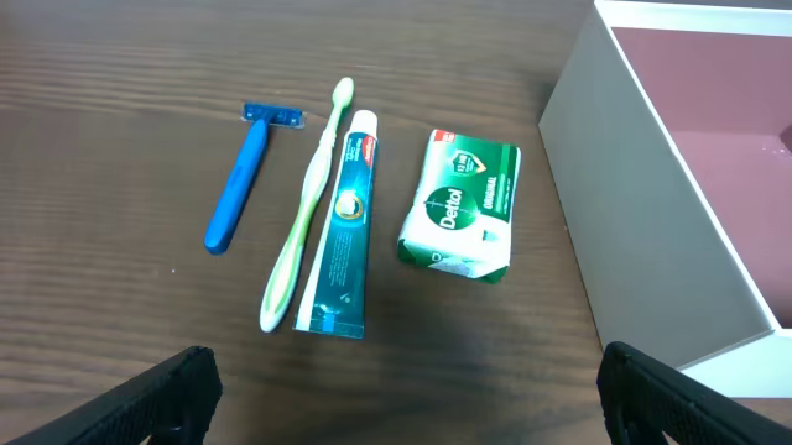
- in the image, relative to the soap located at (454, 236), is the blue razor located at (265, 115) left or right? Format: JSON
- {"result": "left"}
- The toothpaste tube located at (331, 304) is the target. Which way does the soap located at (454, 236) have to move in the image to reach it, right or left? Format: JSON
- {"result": "left"}
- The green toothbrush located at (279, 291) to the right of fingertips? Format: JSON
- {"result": false}
